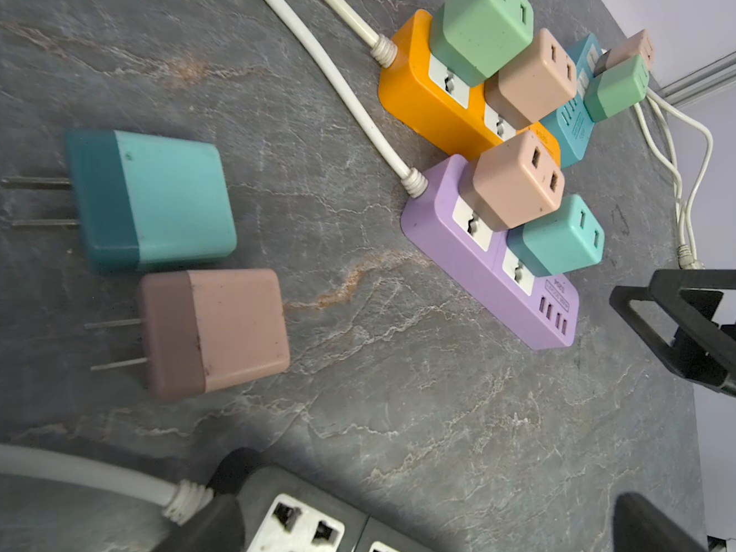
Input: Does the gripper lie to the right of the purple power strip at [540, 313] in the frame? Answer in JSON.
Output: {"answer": false}
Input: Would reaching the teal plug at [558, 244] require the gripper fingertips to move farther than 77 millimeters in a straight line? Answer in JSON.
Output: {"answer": true}
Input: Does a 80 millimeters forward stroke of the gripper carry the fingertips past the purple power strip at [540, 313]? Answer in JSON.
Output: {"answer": false}
